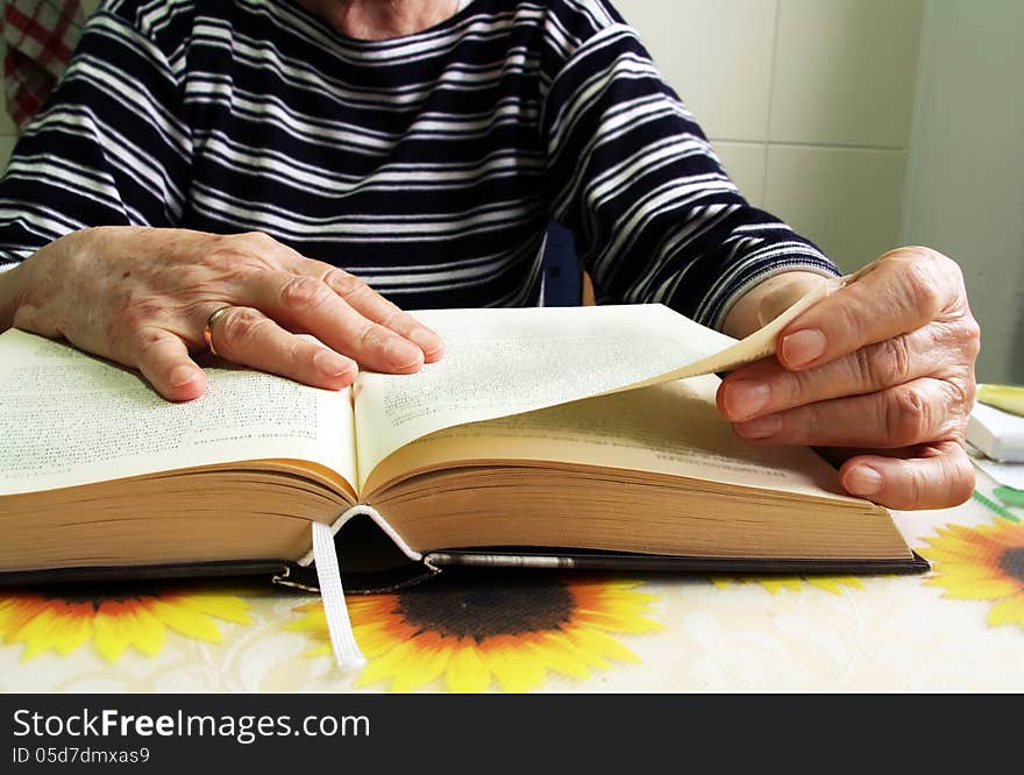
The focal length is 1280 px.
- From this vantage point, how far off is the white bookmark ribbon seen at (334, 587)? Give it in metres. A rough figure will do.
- 0.35 m
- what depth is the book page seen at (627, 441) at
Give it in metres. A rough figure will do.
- 0.38 m
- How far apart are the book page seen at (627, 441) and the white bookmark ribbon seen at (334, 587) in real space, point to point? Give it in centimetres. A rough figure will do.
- 10 cm
